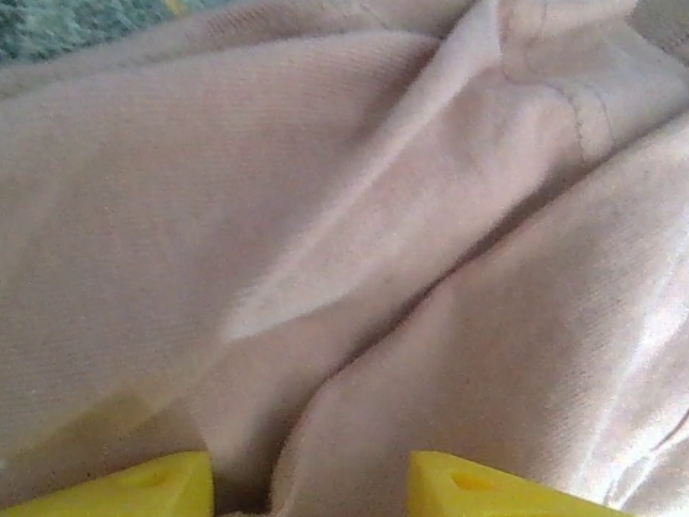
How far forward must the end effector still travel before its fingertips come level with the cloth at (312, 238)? 1.4 cm
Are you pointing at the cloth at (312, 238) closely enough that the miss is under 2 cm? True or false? false
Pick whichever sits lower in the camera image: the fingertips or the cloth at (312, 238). the fingertips
